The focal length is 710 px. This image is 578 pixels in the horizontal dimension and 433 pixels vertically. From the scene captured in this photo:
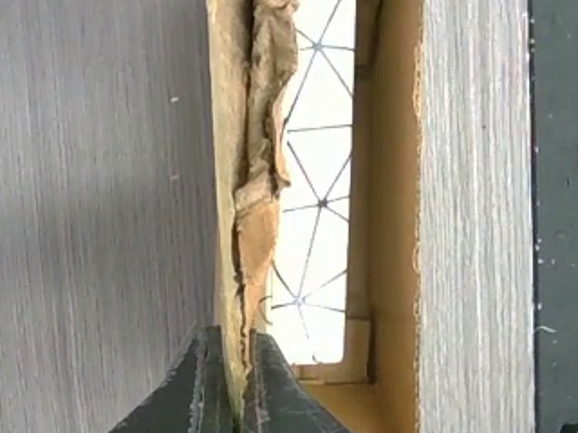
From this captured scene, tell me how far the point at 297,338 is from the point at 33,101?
0.513 feet

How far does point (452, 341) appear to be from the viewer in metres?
0.350

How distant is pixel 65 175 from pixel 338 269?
13.2cm

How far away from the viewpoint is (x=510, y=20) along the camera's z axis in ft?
1.158

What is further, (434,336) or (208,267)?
(434,336)

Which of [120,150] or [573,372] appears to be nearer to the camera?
[120,150]

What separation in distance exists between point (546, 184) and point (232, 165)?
0.280 metres

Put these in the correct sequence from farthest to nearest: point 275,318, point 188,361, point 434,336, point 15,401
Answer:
point 434,336 > point 15,401 > point 275,318 > point 188,361

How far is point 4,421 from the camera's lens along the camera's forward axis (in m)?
0.305

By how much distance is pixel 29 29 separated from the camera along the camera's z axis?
0.306 metres

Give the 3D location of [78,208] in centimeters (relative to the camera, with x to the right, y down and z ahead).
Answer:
(-9.4, -0.3, 31.1)

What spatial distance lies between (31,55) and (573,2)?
0.848ft

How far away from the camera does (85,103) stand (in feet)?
1.021

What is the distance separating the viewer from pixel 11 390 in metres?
0.306

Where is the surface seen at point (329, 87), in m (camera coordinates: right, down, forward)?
(0.015, -0.047, 0.265)

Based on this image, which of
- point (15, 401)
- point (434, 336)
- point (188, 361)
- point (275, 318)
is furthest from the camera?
point (434, 336)

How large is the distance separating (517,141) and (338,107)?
12.9 centimetres

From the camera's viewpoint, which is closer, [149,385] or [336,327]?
[336,327]

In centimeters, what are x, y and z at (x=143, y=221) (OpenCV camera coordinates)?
(-6.6, 0.2, 31.7)

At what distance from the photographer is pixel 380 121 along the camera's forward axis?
1.006 ft

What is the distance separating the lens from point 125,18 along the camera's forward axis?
1.031ft

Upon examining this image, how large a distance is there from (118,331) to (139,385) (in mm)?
27

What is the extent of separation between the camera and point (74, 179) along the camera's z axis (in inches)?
12.22
